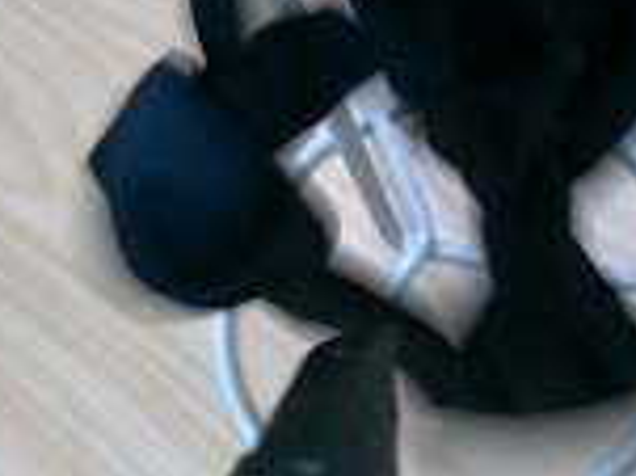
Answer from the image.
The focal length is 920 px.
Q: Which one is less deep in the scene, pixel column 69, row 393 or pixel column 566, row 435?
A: Pixel column 566, row 435
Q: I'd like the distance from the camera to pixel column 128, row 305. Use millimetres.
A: About 285 millimetres
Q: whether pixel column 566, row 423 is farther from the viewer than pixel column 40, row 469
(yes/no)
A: No
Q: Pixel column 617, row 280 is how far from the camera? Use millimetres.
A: About 232 millimetres
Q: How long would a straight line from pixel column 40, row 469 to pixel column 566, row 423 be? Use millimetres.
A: About 147 millimetres
